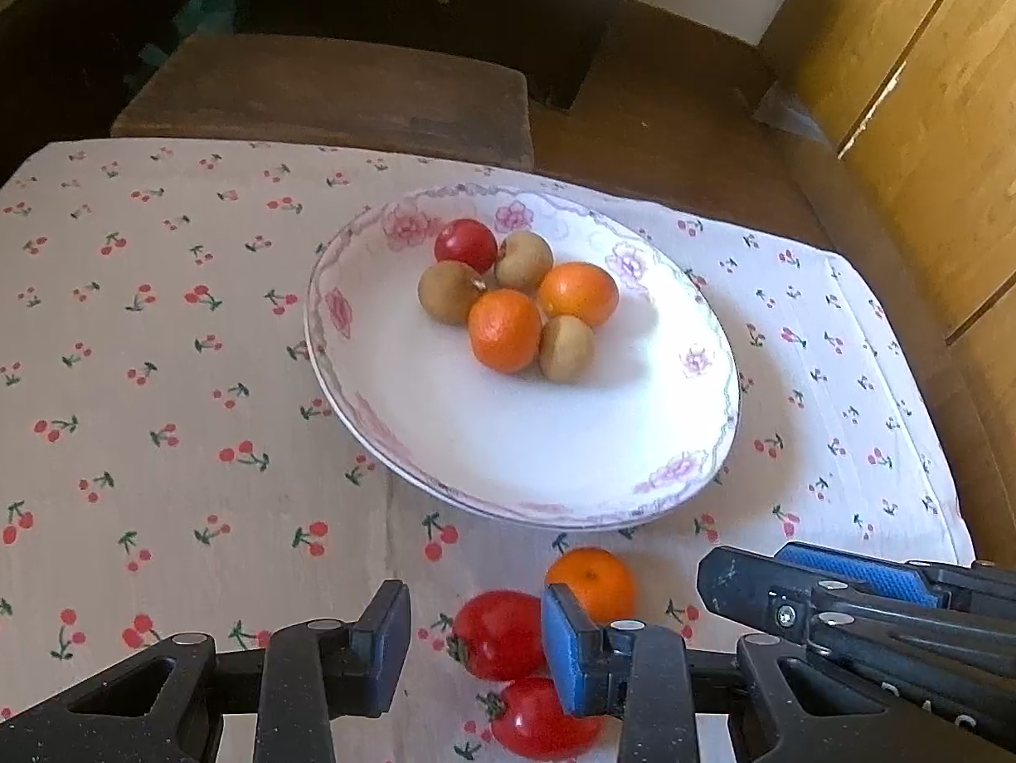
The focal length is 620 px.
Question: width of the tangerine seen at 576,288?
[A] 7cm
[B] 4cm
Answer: [B] 4cm

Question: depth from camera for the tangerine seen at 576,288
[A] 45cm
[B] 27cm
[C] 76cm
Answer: [B] 27cm

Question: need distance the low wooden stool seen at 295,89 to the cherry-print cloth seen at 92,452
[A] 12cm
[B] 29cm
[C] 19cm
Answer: [B] 29cm

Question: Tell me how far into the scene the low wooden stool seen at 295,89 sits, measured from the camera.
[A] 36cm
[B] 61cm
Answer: [A] 36cm

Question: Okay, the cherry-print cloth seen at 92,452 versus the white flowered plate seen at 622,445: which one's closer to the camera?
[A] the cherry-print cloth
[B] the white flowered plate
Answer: [A] the cherry-print cloth

